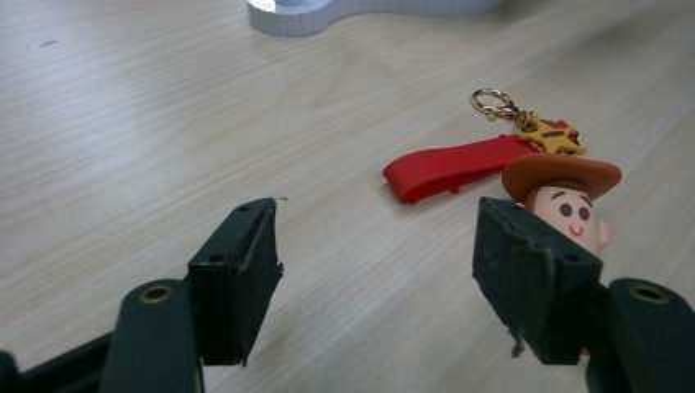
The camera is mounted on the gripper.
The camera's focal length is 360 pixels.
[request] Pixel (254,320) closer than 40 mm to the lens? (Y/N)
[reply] N
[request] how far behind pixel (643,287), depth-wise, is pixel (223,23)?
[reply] approx. 189 mm
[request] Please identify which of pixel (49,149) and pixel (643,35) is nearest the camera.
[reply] pixel (49,149)
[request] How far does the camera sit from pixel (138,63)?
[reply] approx. 215 mm
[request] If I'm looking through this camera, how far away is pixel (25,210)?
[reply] approx. 142 mm
